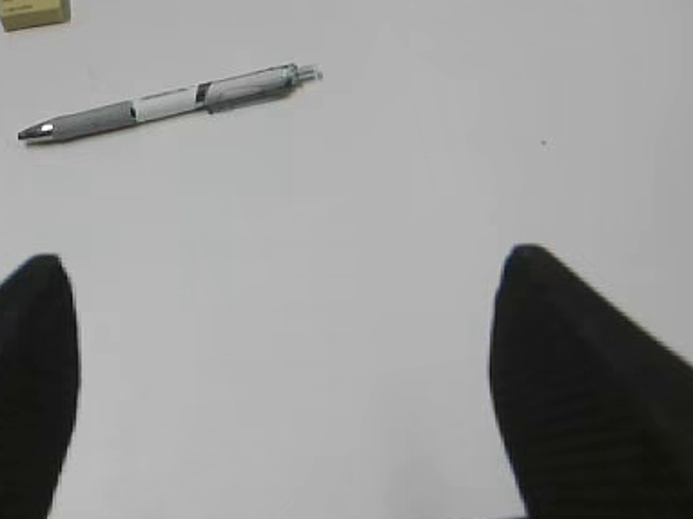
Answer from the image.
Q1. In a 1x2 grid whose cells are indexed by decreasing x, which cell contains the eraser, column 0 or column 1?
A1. column 1

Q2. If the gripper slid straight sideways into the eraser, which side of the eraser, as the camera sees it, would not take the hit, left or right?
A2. left

